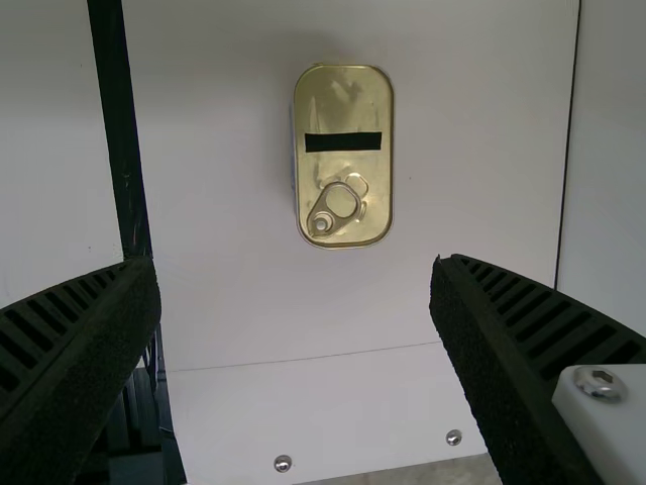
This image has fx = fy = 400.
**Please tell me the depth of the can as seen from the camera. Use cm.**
Approximately 21.6 centimetres

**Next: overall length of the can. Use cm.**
Approximately 9.9 centimetres

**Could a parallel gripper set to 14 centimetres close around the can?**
Yep

